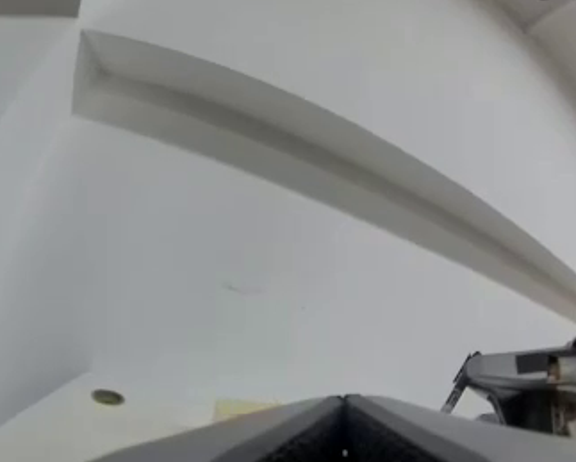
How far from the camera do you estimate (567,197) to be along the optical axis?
788 millimetres

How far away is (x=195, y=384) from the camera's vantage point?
0.567m

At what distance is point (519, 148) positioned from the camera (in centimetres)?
74.8

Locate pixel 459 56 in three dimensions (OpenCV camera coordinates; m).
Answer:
(0.578, -0.651, 0.774)

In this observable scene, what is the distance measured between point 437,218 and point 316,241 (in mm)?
434

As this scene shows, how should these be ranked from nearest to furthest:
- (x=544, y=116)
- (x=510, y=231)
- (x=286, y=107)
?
(x=286, y=107), (x=510, y=231), (x=544, y=116)

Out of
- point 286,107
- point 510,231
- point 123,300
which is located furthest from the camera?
point 510,231

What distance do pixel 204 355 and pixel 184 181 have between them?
42.9 cm

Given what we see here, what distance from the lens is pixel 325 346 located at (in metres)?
0.648

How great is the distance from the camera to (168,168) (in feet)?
2.222

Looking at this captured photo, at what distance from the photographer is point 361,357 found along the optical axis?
2.155 ft

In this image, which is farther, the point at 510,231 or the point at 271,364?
the point at 510,231

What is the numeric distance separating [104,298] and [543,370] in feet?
2.553

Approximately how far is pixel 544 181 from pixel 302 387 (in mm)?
1133

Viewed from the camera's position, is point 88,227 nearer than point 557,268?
Yes

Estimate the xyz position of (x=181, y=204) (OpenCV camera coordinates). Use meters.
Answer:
(-0.264, -0.069, 0.663)

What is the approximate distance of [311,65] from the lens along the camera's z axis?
24.52 inches

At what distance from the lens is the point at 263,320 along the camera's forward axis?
636 mm

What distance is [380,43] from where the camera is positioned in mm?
694

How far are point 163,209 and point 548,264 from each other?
1.367m

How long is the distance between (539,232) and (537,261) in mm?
216

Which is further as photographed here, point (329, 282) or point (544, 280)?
point (544, 280)

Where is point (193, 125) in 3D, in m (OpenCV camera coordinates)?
(-0.258, -0.286, 0.716)
